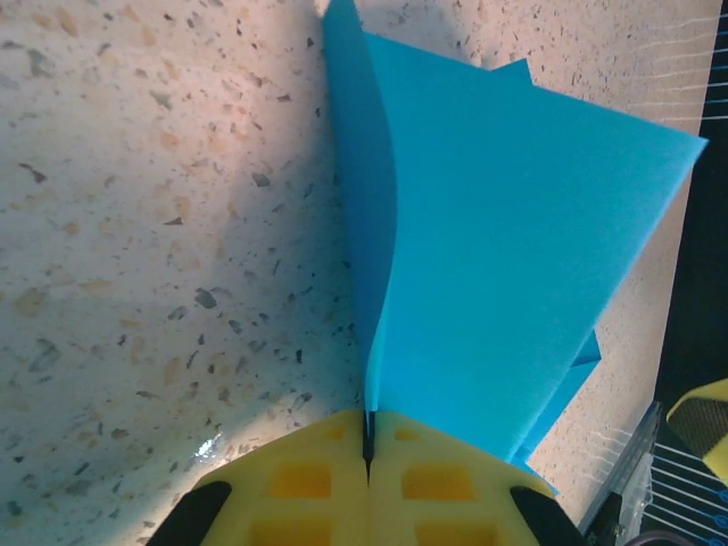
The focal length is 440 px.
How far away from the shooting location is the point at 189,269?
0.083 metres

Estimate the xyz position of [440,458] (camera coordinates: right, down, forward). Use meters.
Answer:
(0.012, 0.029, 0.070)

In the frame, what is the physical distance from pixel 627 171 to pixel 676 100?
0.337 m

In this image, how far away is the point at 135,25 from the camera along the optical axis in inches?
2.75

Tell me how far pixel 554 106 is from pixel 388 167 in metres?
0.050

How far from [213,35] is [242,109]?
0.013 m

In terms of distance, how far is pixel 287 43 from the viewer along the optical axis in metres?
0.090

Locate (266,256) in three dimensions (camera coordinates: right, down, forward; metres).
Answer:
(-0.021, -0.003, 0.095)

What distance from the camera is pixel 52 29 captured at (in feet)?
0.204

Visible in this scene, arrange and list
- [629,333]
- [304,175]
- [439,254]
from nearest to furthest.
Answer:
[304,175] < [439,254] < [629,333]

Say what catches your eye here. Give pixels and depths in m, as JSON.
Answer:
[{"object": "teal paper", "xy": [499, 262], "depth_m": 0.123}]

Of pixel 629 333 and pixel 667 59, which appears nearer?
pixel 667 59

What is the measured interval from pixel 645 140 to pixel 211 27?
10.9 cm

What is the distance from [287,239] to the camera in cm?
9.8

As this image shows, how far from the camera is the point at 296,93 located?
94mm

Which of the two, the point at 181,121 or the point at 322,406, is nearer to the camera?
the point at 181,121

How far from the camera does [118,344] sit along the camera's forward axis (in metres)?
0.076

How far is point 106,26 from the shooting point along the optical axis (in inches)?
2.63
